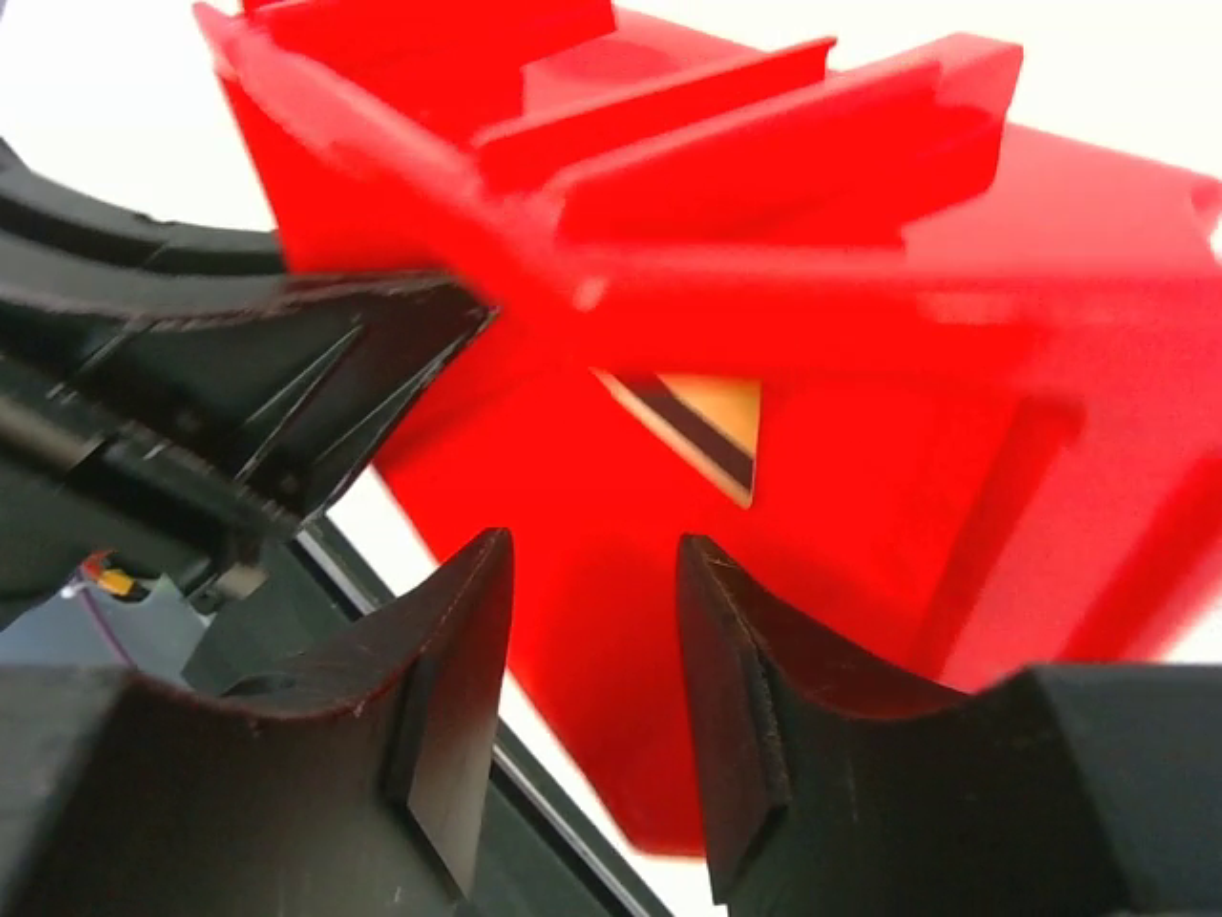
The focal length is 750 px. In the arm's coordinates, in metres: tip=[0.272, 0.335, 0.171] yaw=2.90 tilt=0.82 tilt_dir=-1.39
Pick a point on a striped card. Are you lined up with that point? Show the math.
Striped card: pixel (701, 417)
Spot straight below the gripper: (655, 513)
Offset right in the picture ≈ 0.008 m
Offset up in the picture ≈ 0.023 m
Picture right, in the arm's axes = (cos(yaw), sin(yaw)) = (cos(2.90), sin(2.90)) = (-0.971, 0.239)
Picture up, in the arm's axes = (-sin(yaw), cos(yaw)) = (-0.239, -0.971)
Move = offset right × picture right + offset up × picture up = 0.008 × (-0.971, 0.239) + 0.023 × (-0.239, -0.971) = (-0.013, -0.020) m
Target = tip + move = (0.272, 0.335) + (-0.013, -0.020) = (0.259, 0.315) m
Length of the move = √((-0.013)² + (-0.020)²) = 0.024 m
Lined up (within 0.02 m)? 0.024 ≥ 0.02, so no
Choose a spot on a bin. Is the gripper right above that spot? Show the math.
Bin: pixel (764, 172)
Spot straight below the gripper: (655, 513)
Offset right in the picture ≈ 0.041 m
Offset up in the picture ≈ 0.060 m
Picture right, in the arm's axes = (cos(yaw), sin(yaw)) = (cos(2.90), sin(2.90)) = (-0.971, 0.239)
Picture up, in the arm's axes = (-sin(yaw), cos(yaw)) = (-0.239, -0.971)
Move = offset right × picture right + offset up × picture up = 0.041 × (-0.971, 0.239) + 0.060 × (-0.239, -0.971) = (-0.054, -0.048) m
Target = tip + move = (0.272, 0.335) + (-0.054, -0.048) = (0.218, 0.287) m
Length of the move = √((-0.054)² + (-0.048)²) = 0.072 m
Lined up (within 0.02 m)? 0.072 ≥ 0.02, so no
